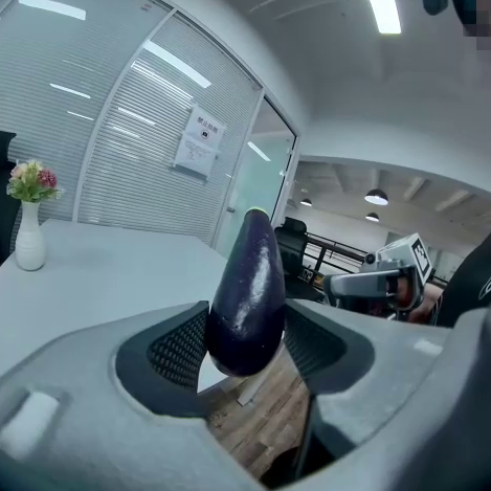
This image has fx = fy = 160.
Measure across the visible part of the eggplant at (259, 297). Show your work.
Physical size ≈ 4.3 cm
Opposite edges: (220, 283), (283, 306)
Size in the image = √((283 - 220)² + (306 - 283)²) = 67 px
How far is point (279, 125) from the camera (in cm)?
191.0
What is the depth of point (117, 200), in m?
0.83
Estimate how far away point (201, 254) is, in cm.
91.9
